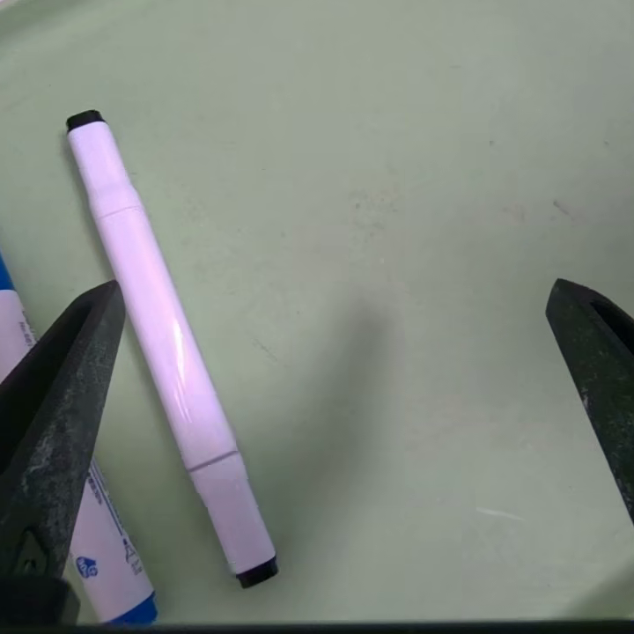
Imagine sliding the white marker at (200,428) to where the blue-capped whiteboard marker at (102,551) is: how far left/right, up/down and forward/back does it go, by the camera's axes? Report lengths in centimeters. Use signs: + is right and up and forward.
(-2.7, -3.4, -0.6)
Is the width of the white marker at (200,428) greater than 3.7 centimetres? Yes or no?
no
